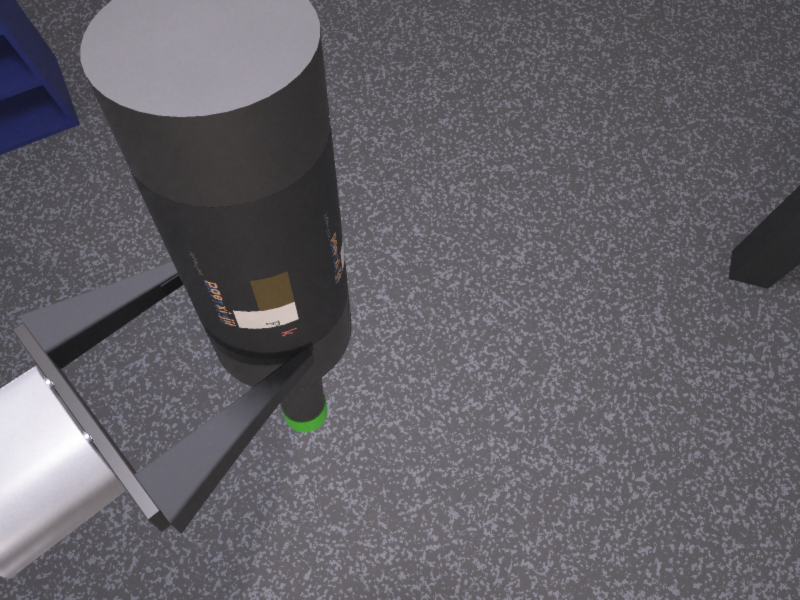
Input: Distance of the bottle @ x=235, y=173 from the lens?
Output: about 0.220 metres
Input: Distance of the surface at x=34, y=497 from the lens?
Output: about 0.269 metres
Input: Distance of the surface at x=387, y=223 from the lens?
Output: about 1.442 metres
